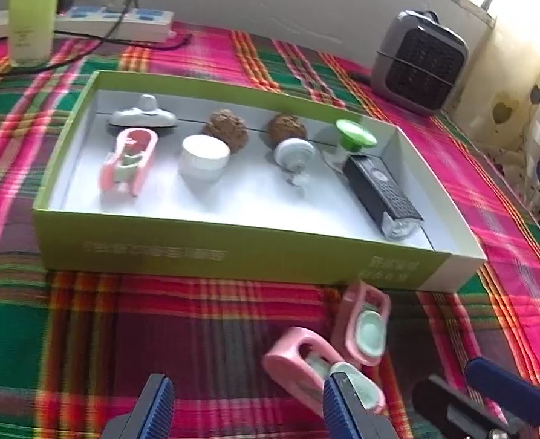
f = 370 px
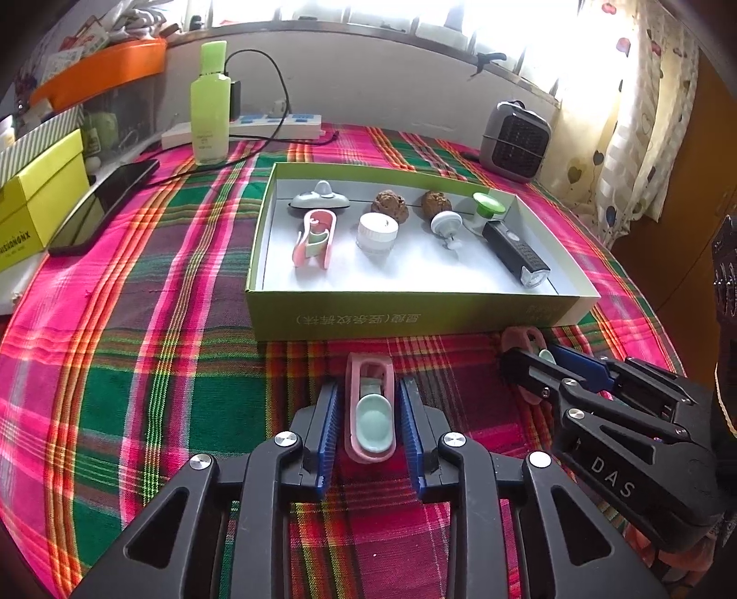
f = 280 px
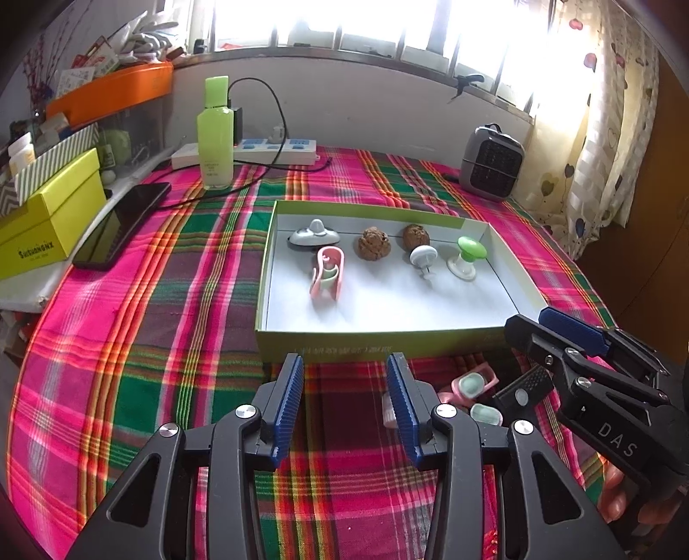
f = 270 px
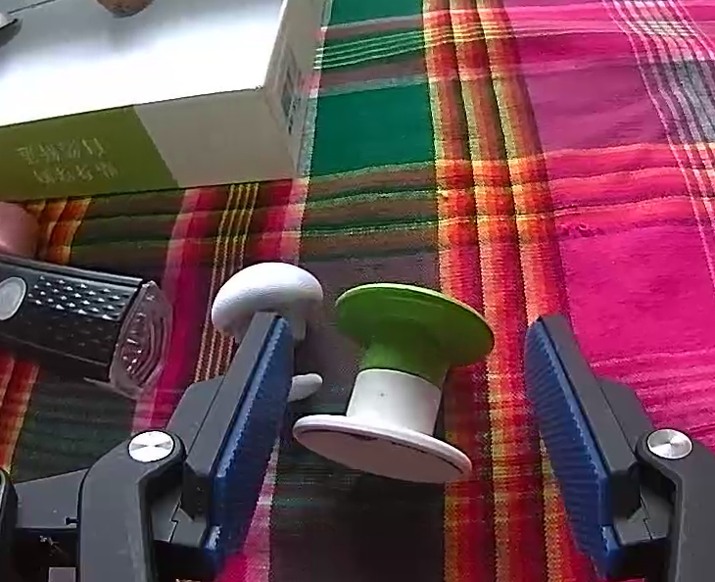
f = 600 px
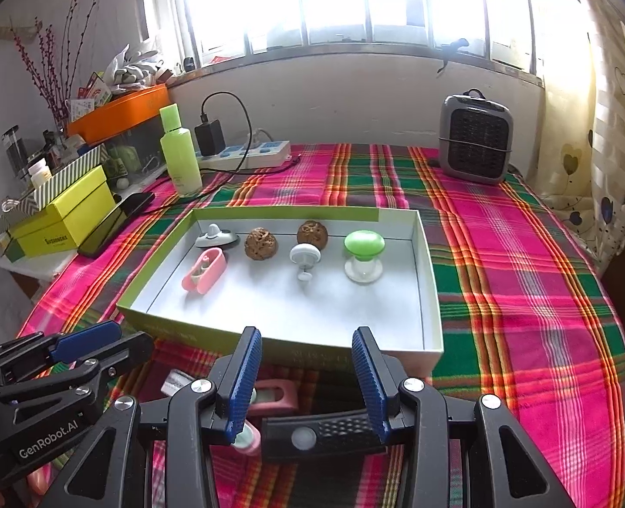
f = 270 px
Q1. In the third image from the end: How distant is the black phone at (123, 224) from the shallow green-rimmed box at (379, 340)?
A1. Approximately 0.302 m

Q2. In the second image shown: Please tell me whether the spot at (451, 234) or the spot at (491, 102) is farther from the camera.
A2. The spot at (491, 102)

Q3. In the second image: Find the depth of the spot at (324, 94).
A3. Approximately 0.445 m

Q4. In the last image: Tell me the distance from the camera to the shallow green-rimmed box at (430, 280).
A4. Approximately 0.174 m

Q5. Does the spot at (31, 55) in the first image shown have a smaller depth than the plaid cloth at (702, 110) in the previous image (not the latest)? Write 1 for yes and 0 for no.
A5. 0

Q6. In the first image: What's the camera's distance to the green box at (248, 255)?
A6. Approximately 0.161 m

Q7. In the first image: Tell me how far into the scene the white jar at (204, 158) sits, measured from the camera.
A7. Approximately 0.204 m

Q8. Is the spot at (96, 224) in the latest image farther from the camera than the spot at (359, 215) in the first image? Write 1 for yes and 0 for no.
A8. 1

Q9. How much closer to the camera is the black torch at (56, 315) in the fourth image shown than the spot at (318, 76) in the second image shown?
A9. 0.276 m

